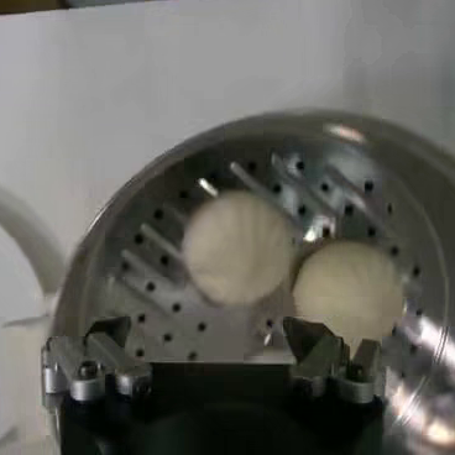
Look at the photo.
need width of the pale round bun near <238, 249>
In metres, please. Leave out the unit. 0.073
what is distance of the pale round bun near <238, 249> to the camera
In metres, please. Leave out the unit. 0.250
